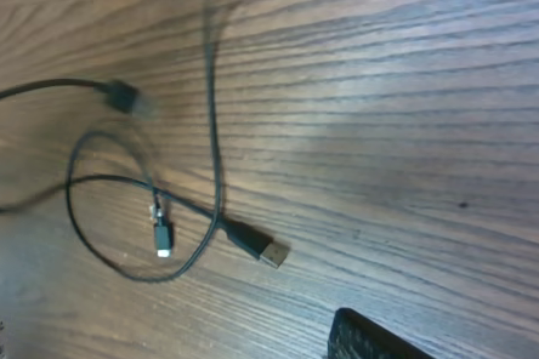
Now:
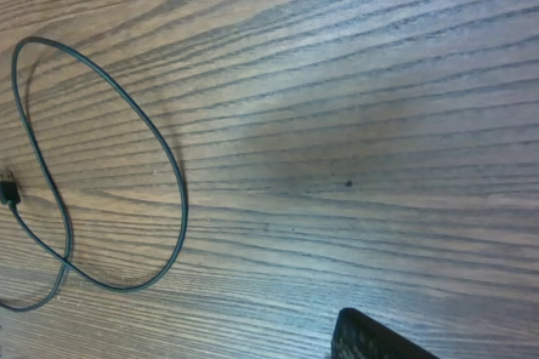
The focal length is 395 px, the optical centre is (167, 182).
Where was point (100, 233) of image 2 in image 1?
[175, 209]
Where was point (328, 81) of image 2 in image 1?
[464, 91]
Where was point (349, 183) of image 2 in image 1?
[463, 204]
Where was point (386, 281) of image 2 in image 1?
[485, 316]
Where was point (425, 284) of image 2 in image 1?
[534, 329]
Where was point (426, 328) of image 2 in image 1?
out of view
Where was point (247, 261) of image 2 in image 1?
[327, 265]
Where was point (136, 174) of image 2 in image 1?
[225, 156]
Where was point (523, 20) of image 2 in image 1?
out of view
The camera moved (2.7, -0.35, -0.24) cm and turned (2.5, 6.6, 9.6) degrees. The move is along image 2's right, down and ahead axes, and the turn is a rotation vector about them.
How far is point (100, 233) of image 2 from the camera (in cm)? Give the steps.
In image 1: (175, 209)
Lens distortion: small
With the camera's turn undone = (175, 209) rotated by (-2.5, -6.6, -9.6) degrees = (135, 229)
Disparity in x = 135 - 100 = 35 px
Pixels from centre = 135 - 167 = -32 px
Depth = (focal length × move right - pixels from centre × move ahead) / disparity = (395 × 2.7 - (-32) × (-0.24)) / 35 = (1066.5 - 7.68) / 35 = 1058.82 / 35 = 30.3 cm
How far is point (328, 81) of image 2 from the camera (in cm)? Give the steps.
In image 1: (464, 91)
Lens distortion: small
With the camera's turn undone = (464, 91) rotated by (-2.5, -6.6, -9.6) degrees = (380, 74)
Disparity in x = 380 - 328 = 52 px
Pixels from centre = 380 - 167 = 213 px
Depth = (focal length × move right - pixels from centre × move ahead) / disparity = (395 × 2.7 - 213 × (-0.24)) / 52 = (1066.5 - (-51.12)) / 52 = 1117.62 / 52 = 21.5 cm
